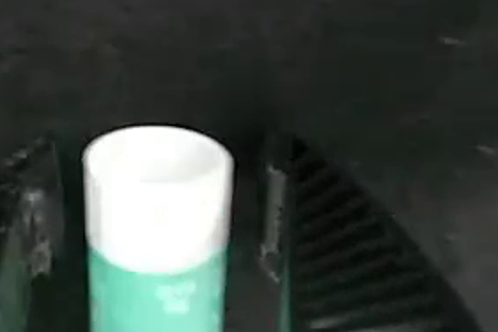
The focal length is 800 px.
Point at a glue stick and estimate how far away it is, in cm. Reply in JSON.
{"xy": [158, 306], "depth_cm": 11.8}
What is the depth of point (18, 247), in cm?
11.0
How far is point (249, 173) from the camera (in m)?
0.130
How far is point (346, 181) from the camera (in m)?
0.111
